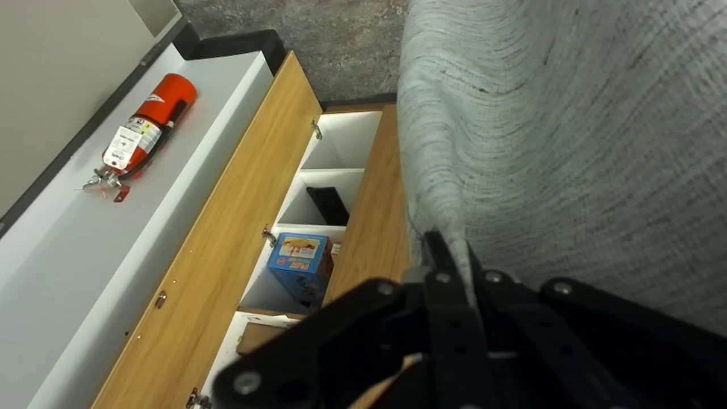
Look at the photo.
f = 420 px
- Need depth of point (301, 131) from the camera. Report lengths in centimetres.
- 153.1 centimetres
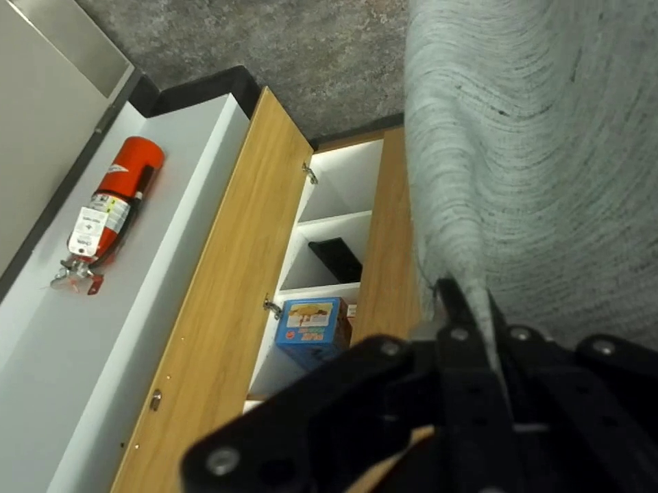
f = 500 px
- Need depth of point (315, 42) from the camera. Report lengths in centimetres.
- 136.4 centimetres
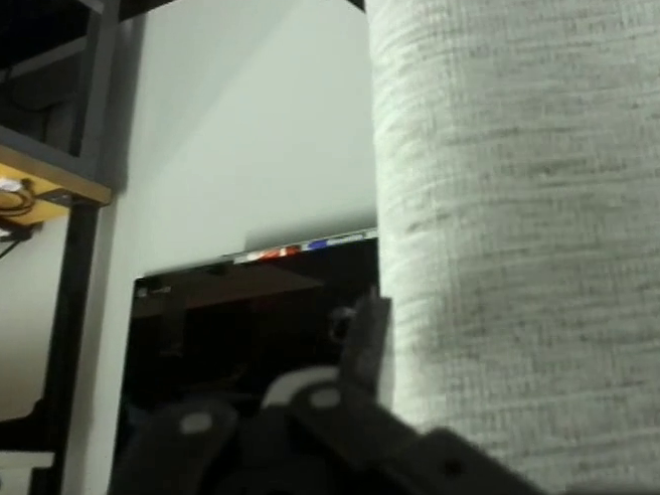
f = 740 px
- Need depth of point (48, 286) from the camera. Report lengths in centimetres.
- 218.0 centimetres
